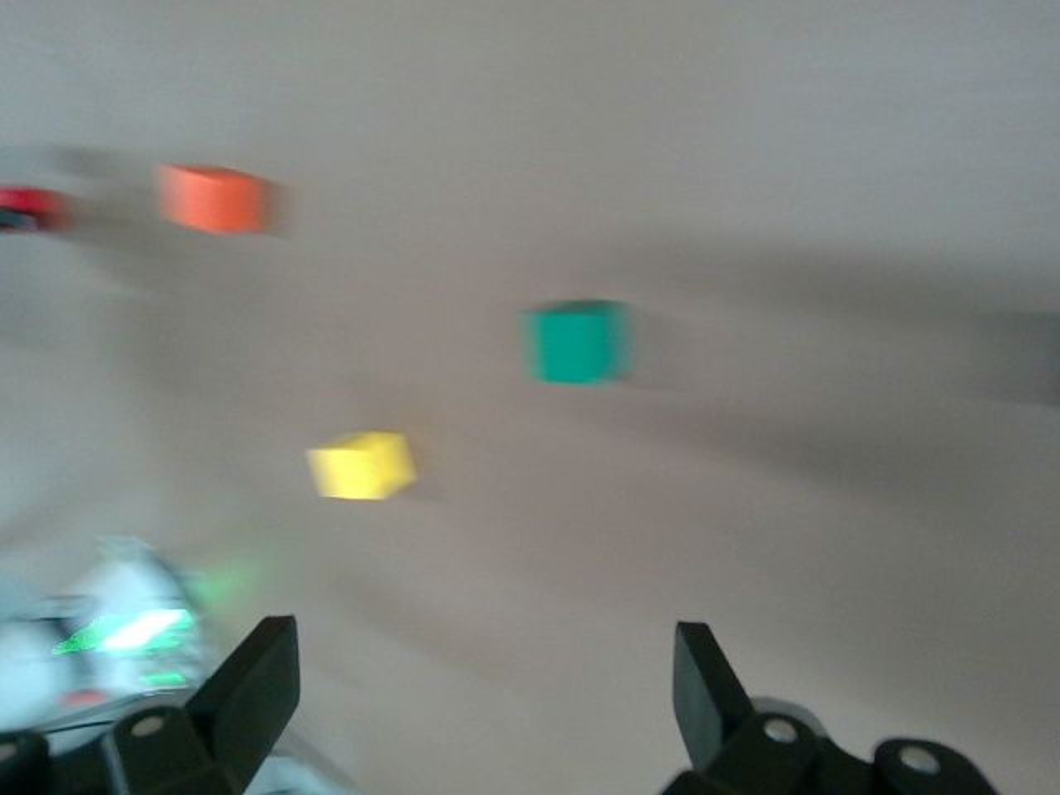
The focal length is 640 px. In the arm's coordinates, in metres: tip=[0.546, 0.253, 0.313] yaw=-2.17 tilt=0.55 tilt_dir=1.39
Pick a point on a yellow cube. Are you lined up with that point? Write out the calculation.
Yellow cube: at (358, 464)
Spot straight below the gripper: (744, 351)
Error right in the image: about -0.317 m
Error up in the image: about -0.130 m
Image right, in the arm's axes = (cos(yaw), sin(yaw)) = (cos(-2.17), sin(-2.17)) = (-0.564, -0.826)
Image up, in the arm's axes = (-sin(yaw), cos(yaw)) = (0.826, -0.564)
Move = error right * image right + error up * image up = -0.317 * (-0.564, -0.826) + (-0.130) * (0.826, -0.564) = (0.071, 0.335) m
Target = tip + move = (0.546, 0.253) + (0.071, 0.335) = (0.617, 0.588) m
Length of the move = sqrt(0.071^2 + 0.335^2) = 0.342 m
Lined up (within 0.02 m)? 0.342 >= 0.02, so no
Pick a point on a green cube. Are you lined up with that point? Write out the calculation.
Green cube: at (575, 338)
Spot straight below the gripper: (744, 351)
Error right in the image: about -0.101 m
Error up in the image: about 0.009 m
Image right, in the arm's axes = (cos(yaw), sin(yaw)) = (cos(-2.17), sin(-2.17)) = (-0.564, -0.826)
Image up, in the arm's axes = (-sin(yaw), cos(yaw)) = (0.826, -0.564)
Move = error right * image right + error up * image up = -0.101 * (-0.564, -0.826) + 0.009 * (0.826, -0.564) = (0.064, 0.078) m
Target = tip + move = (0.546, 0.253) + (0.064, 0.078) = (0.610, 0.331) m
Length of the move = sqrt(0.064^2 + 0.078^2) = 0.101 m
Lined up (within 0.02 m)? 0.101 >= 0.02, so no
